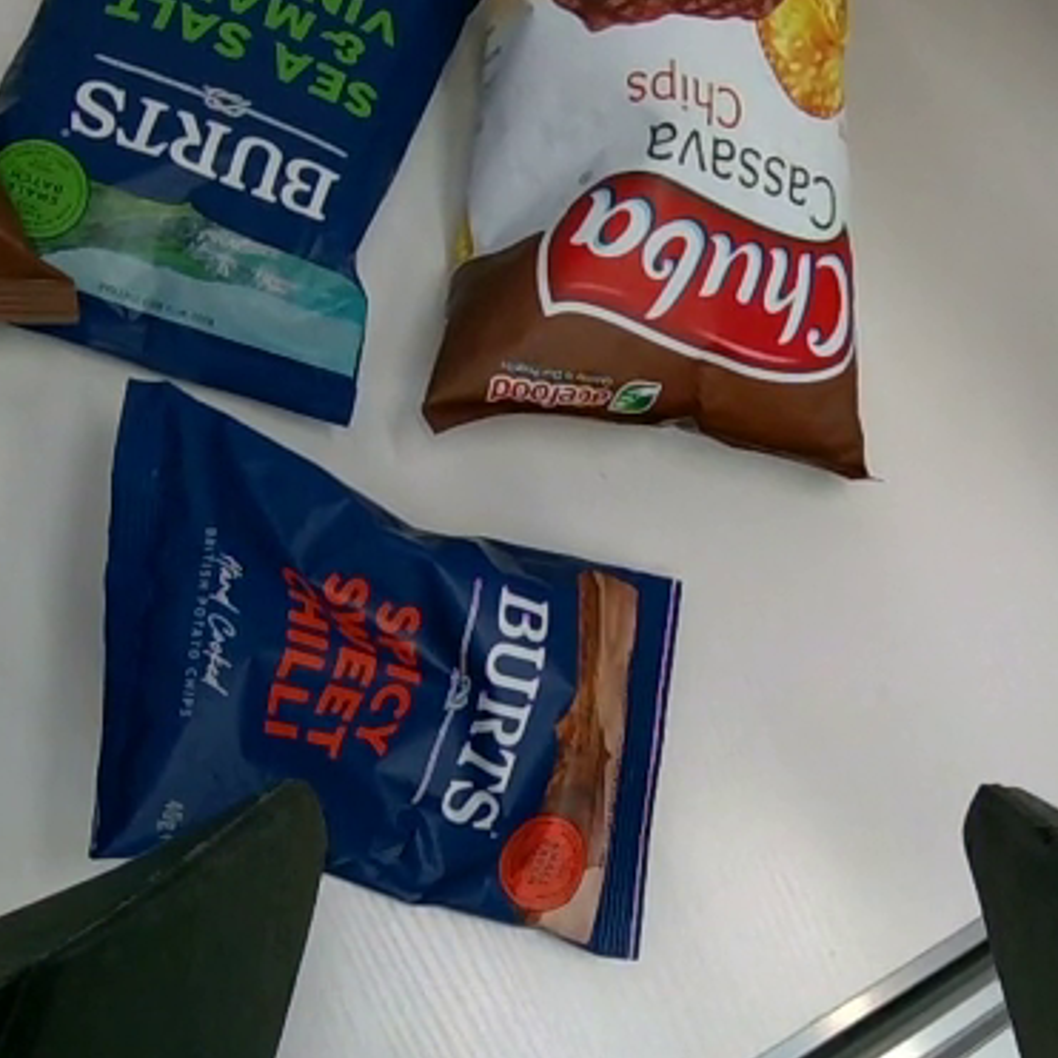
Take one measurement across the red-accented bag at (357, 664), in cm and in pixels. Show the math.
True span ≈ 17.7 cm
Endpoints: (108, 616), (659, 724)
Span in pixels = √((659 - 108)² + (724 - 616)²) = 561 px
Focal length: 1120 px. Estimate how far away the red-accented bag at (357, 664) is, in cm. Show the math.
Depth = focal length × true span / span in pixels = 1120 × 17.7 / 561 = 35.3 cm
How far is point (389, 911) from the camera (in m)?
0.35
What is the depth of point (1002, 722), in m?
0.47
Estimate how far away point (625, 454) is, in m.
0.42
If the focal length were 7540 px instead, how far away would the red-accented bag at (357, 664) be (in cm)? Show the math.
Depth = focal length × true span / span in pixels = 7540 × 17.7 / 561 = 237.9 cm
